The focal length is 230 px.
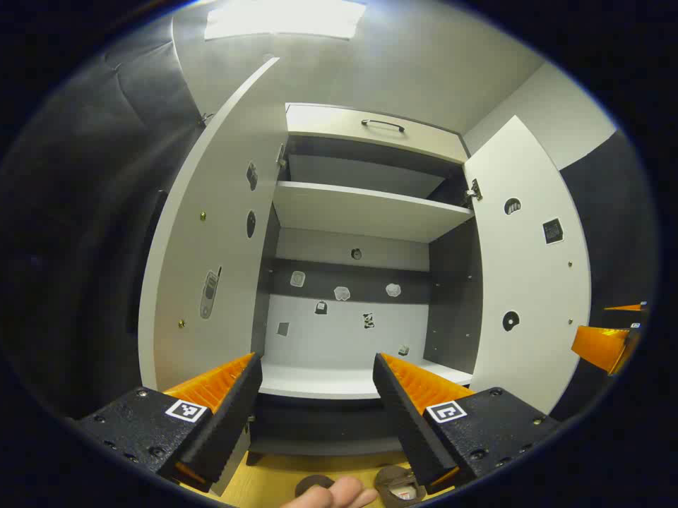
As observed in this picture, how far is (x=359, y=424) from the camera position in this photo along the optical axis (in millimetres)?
424

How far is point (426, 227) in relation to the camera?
59.2 centimetres

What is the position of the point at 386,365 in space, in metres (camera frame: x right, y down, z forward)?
(0.033, 0.082, 0.130)

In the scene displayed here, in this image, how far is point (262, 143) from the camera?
0.945 feet

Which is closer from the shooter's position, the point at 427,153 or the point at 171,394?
the point at 171,394

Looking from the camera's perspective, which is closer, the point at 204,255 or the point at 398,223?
the point at 204,255

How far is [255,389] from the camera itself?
0.117m

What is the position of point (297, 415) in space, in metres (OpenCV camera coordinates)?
(-0.098, 0.493, 0.454)

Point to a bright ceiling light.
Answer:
(284, 17)

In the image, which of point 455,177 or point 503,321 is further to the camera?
point 455,177

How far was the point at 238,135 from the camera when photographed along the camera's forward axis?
0.194m

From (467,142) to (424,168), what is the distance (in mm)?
204

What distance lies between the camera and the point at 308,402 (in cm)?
51.7

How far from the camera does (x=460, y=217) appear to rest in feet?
1.658

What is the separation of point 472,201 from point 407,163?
21.0 cm

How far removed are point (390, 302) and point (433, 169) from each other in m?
0.454

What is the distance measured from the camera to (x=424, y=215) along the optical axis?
1.723 ft

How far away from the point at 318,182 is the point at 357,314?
0.476m
